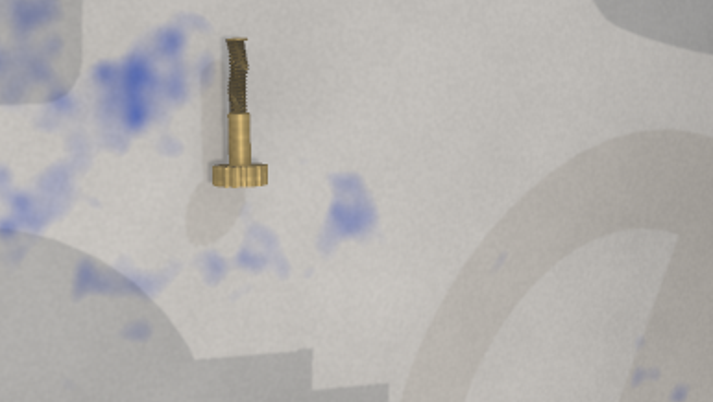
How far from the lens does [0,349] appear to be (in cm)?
12.6

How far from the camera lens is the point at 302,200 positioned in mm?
142

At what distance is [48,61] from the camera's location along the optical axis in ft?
0.41

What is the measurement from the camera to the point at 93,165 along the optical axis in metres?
0.13

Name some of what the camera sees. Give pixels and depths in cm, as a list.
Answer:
- bolt (239, 128): 13.2 cm

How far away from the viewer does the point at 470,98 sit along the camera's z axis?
0.15 metres
